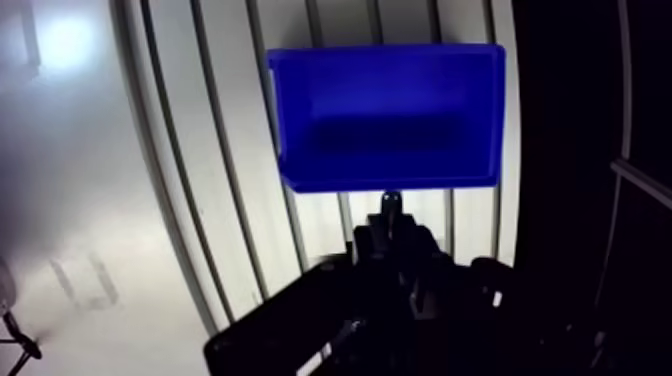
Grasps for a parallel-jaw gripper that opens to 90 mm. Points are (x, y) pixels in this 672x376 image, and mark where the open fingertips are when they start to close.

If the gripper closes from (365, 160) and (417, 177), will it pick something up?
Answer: No

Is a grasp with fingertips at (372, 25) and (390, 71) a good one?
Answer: Yes

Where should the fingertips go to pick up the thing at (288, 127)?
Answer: [[391, 141], [392, 194]]

